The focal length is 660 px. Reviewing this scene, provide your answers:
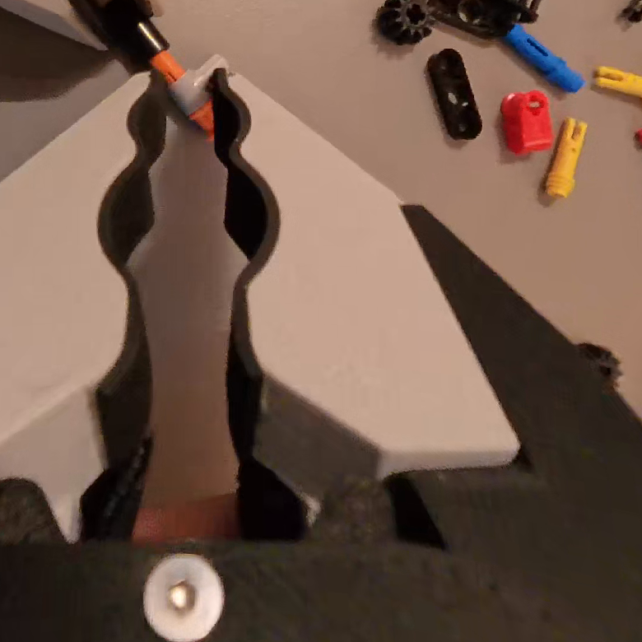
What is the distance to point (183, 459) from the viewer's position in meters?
0.164

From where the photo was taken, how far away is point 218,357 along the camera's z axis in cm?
16.2

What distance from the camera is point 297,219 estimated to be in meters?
0.092

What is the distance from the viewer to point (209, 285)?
157 millimetres

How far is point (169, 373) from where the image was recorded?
0.158m

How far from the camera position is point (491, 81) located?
0.563 ft

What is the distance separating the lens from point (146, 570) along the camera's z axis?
0.185 feet

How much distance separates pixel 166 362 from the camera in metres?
0.157
